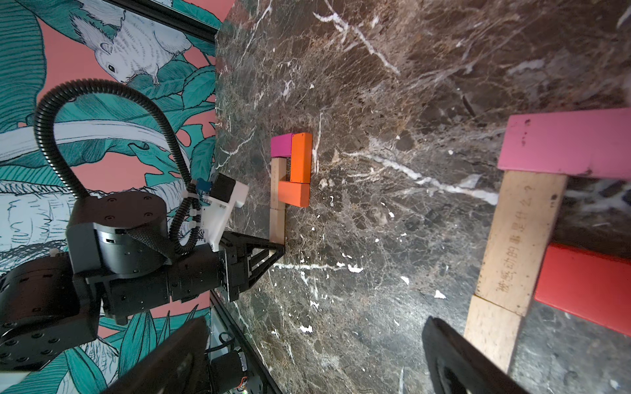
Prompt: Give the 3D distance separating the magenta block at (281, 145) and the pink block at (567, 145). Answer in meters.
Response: Estimated: 0.283 meters.

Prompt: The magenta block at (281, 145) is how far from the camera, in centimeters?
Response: Approximately 32.9 centimeters.

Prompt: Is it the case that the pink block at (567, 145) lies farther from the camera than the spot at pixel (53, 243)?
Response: No.

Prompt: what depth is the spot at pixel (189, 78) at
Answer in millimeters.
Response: Depth: 644 millimeters.

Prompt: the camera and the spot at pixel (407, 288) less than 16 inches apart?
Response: Yes.

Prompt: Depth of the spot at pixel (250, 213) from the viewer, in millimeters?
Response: I'd estimate 460 millimeters.

